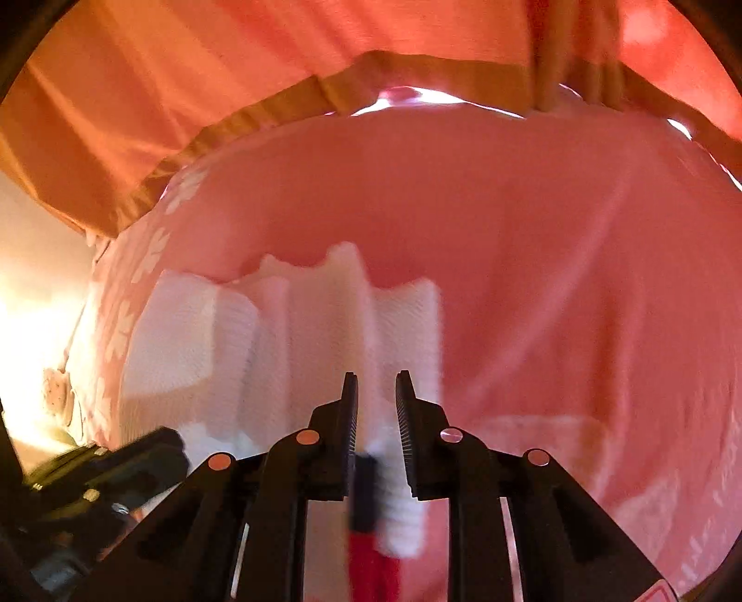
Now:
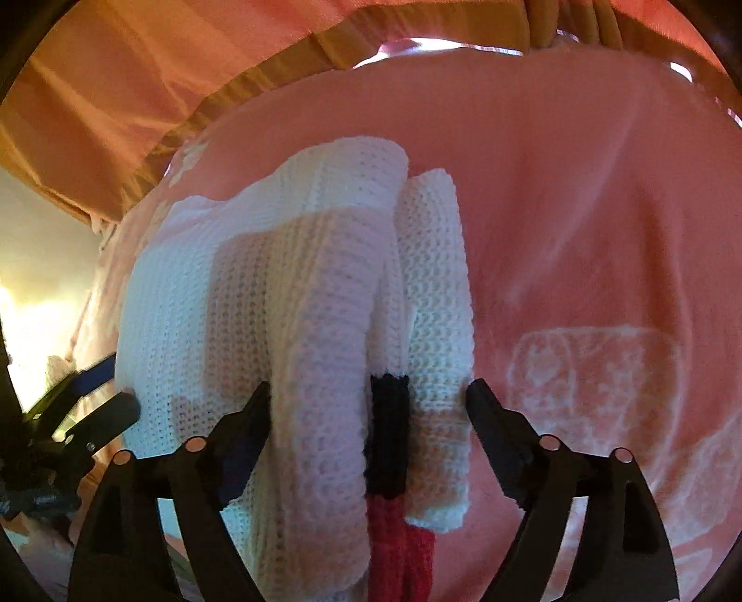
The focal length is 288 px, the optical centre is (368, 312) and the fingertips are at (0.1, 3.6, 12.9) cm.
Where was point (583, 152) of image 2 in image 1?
[560, 248]
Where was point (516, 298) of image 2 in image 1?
[479, 393]
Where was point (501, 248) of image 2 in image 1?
[471, 348]
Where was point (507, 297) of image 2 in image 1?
[471, 392]
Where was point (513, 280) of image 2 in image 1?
[478, 377]
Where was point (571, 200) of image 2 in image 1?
[541, 302]
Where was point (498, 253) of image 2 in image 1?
[469, 352]
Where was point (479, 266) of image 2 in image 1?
[450, 365]
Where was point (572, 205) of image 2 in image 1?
[540, 308]
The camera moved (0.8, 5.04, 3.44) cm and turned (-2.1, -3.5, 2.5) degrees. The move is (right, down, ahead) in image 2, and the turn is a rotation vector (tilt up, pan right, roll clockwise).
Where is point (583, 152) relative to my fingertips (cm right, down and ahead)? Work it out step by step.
Same point in image 1: (560, 248)
Lens distortion: too large to triangulate
Depth ≈ 13.6 cm
Right of the camera ≈ 15.1 cm
Down from the camera ≈ -11.2 cm
Offset = (right, down, depth) - fingertips = (15.1, -11.2, 13.6) - (0.1, 3.6, 12.9) = (15.0, -14.8, 0.7) cm
Is that point where the fingertips would close? no
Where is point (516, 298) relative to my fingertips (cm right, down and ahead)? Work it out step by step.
Same point in image 1: (479, 393)
Lens distortion: too large to triangulate
Depth ≈ 13.6 cm
Right of the camera ≈ 7.7 cm
Down from the camera ≈ -0.7 cm
Offset = (right, down, depth) - fingertips = (7.7, -0.7, 13.6) - (0.1, 3.6, 12.9) = (7.6, -4.3, 0.7) cm
Is that point where the fingertips would close? no
